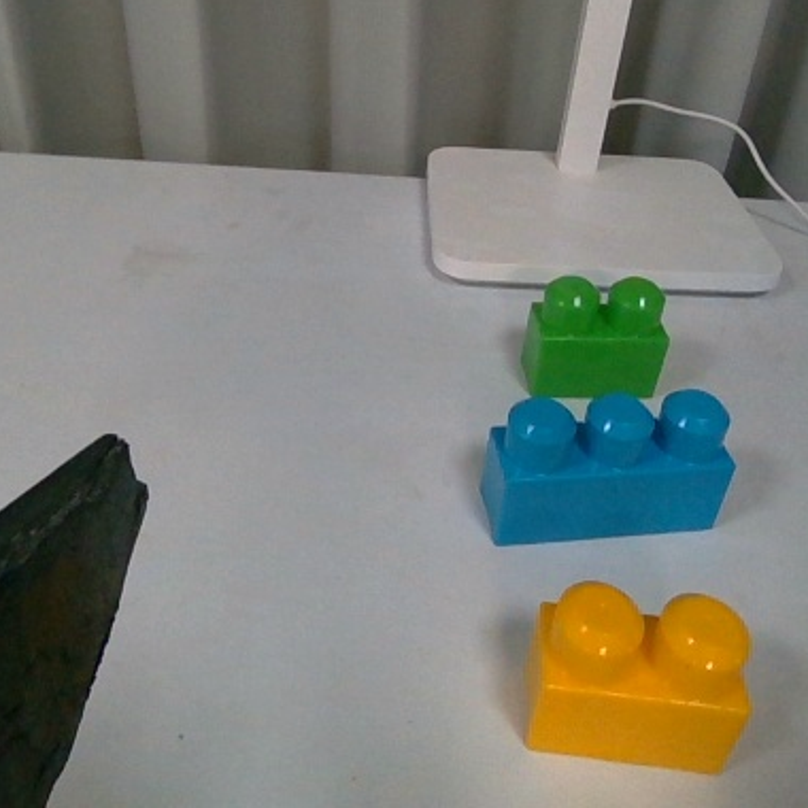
From the wrist camera's point of view, how high or low is the yellow block at x=638, y=689 relative to the gripper's aim? Tell me briefly. Answer: Around 16cm down, I think.
How far across, left or right, is the yellow block at x=638, y=689 from the jaws? Tell me briefly. Answer: That's 6cm to the right.
What distance along the pointing axis separates the jaws from the yellow block at x=638, y=689? Tell me briefly. Answer: Estimated 9cm.
